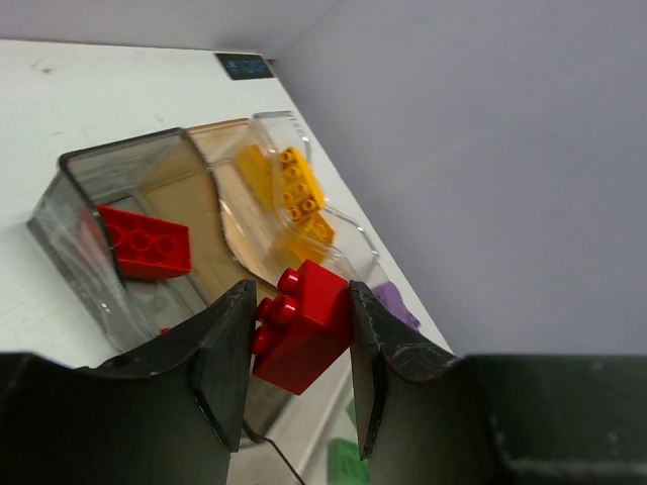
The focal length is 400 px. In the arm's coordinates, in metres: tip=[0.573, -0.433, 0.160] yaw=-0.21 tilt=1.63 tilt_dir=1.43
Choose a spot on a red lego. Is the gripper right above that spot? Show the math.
Red lego: pixel (304, 332)
Spot straight below the gripper: (301, 290)
Error right in the image: about -0.007 m
Error up in the image: about -0.025 m
Image right, in the arm's axes = (cos(yaw), sin(yaw)) = (cos(-0.21), sin(-0.21)) = (0.978, -0.208)
Image up, in the arm's axes = (-sin(yaw), cos(yaw)) = (0.208, 0.978)
Move = error right * image right + error up * image up = -0.007 * (0.978, -0.208) + (-0.025) * (0.208, 0.978) = (-0.012, -0.023) m
Target = tip + move = (0.573, -0.433) + (-0.012, -0.023) = (0.561, -0.456) m
Length of the move = sqrt((-0.012)^2 + (-0.023)^2) = 0.026 m
Lined up (within 0.02 m)? 0.026 >= 0.02, so no
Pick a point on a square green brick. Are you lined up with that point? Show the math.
Square green brick: pixel (351, 465)
Spot straight below the gripper: (301, 290)
Error right in the image: about 0.189 m
Error up in the image: about 0.001 m
Image right, in the arm's axes = (cos(yaw), sin(yaw)) = (cos(-0.21), sin(-0.21)) = (0.978, -0.208)
Image up, in the arm's axes = (-sin(yaw), cos(yaw)) = (0.208, 0.978)
Move = error right * image right + error up * image up = 0.189 * (0.978, -0.208) + 0.001 * (0.208, 0.978) = (0.185, -0.038) m
Target = tip + move = (0.573, -0.433) + (0.185, -0.038) = (0.758, -0.471) m
Length of the move = sqrt(0.185^2 + (-0.038)^2) = 0.189 m
Lined up (within 0.02 m)? 0.189 >= 0.02, so no
